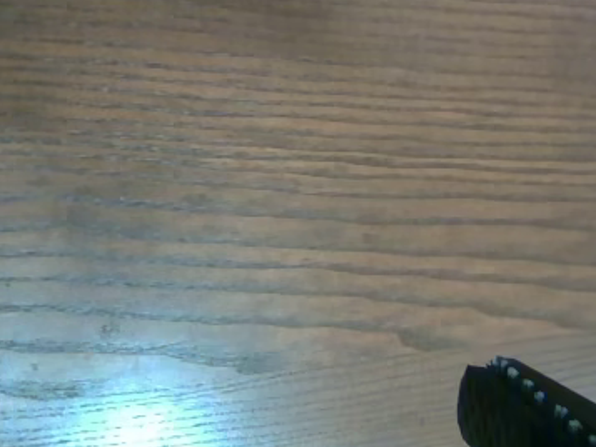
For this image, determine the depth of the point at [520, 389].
3.6 inches
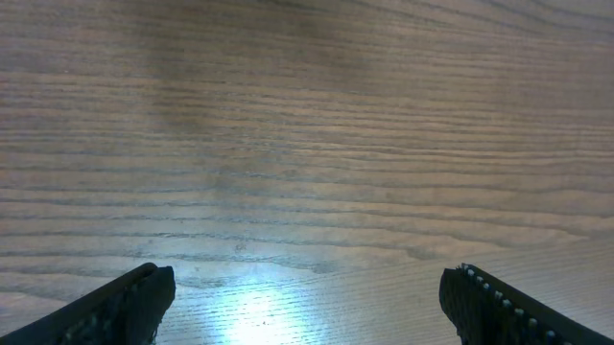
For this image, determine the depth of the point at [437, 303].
10.7 inches
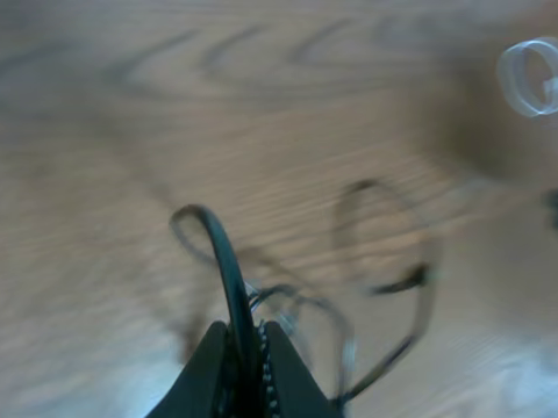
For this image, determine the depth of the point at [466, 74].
21.4 inches
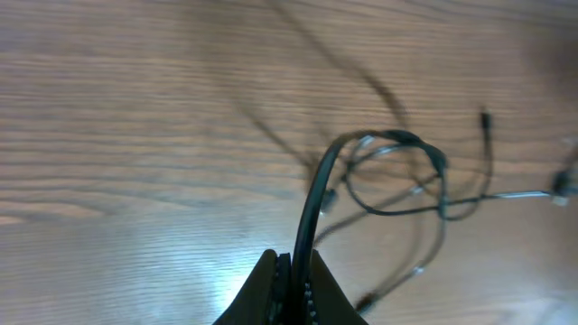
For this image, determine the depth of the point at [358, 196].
12.7 inches
